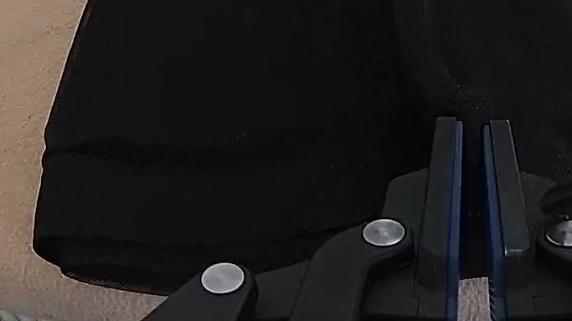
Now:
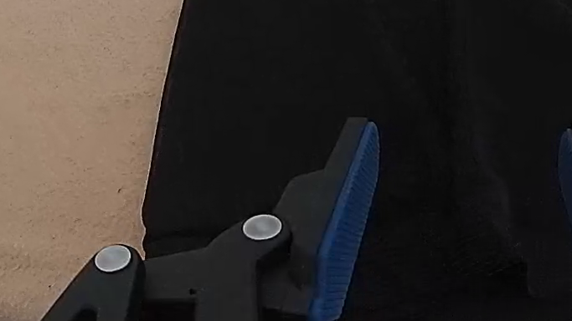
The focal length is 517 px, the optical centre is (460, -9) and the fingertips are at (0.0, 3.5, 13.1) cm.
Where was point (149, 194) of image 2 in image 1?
[53, 118]
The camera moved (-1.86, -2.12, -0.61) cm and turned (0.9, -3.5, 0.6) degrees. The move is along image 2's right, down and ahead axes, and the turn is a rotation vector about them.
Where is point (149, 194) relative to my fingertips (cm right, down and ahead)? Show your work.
Same point in image 1: (53, 118)
Lens distortion: too large to triangulate
Depth ≈ 12.3 cm
Right of the camera ≈ -9.1 cm
Down from the camera ≈ 6.0 cm
Offset = (right, down, depth) - fingertips = (-9.1, 6.0, 12.3) - (0.0, 3.5, 13.1) = (-9.1, 2.5, -0.8) cm
Is that point where the fingertips would close? no
